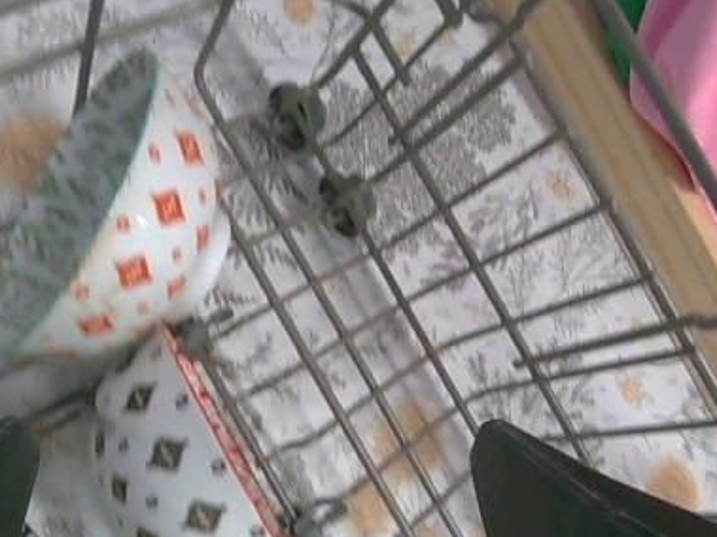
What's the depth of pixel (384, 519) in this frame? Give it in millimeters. Roughly 372 mm from the viewpoint.
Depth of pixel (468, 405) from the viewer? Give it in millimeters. Maybe 412 mm.
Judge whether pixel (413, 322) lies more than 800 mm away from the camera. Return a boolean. False
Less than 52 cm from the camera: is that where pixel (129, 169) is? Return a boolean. True
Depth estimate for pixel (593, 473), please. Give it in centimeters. Its depth is about 11.7 cm.
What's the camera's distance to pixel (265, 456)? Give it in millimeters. It's 317 mm away.
